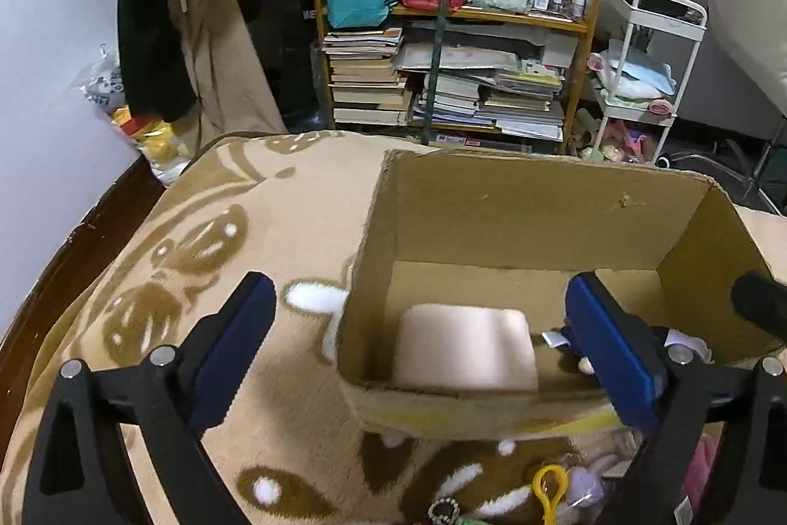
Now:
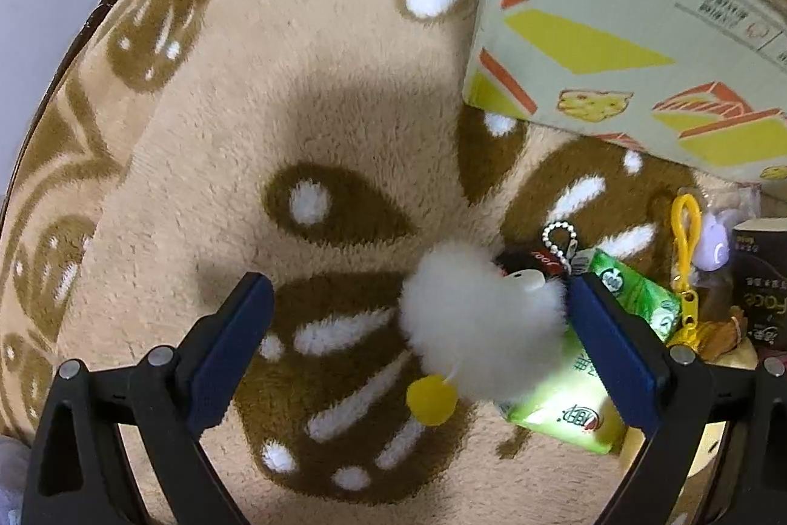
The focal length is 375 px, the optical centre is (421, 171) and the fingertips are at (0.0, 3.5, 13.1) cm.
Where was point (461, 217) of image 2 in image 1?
[368, 503]
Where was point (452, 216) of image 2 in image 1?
[361, 502]
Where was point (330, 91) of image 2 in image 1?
[272, 416]
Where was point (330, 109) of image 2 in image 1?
[274, 431]
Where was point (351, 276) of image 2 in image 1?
out of view
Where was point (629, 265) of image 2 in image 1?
[498, 521]
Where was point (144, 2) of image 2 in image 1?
[128, 302]
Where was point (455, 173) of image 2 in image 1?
[361, 476]
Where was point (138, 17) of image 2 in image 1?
[125, 319]
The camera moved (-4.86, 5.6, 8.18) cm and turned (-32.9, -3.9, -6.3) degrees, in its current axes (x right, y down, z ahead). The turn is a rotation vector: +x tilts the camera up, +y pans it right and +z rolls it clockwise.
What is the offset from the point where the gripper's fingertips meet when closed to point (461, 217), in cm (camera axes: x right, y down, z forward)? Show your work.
Same point in image 1: (368, 503)
Lens distortion: too large to triangulate
Depth ≈ 15.2 cm
Right of the camera = (x − centre x) × depth / focal length = (461 − 421) × 15.2 / 375 = 1.6 cm
Down from the camera = (y − centre y) × depth / focal length = (217 − 171) × 15.2 / 375 = 1.9 cm
Offset = (right, down, depth) − fingertips = (1.6, 1.9, 15.2) − (0.0, 3.5, 13.1) = (1.6, -1.6, 2.1) cm
Between the fingers? no
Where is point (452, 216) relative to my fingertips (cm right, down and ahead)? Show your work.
Same point in image 1: (361, 502)
Lens distortion: too large to triangulate
Depth ≈ 15.1 cm
Right of the camera = (x − centre x) × depth / focal length = (452 − 421) × 15.1 / 375 = 1.2 cm
Down from the camera = (y − centre y) × depth / focal length = (216 − 171) × 15.1 / 375 = 1.8 cm
Offset = (right, down, depth) − fingertips = (1.2, 1.8, 15.1) − (0.0, 3.5, 13.1) = (1.2, -1.7, 2.0) cm
Between the fingers? no
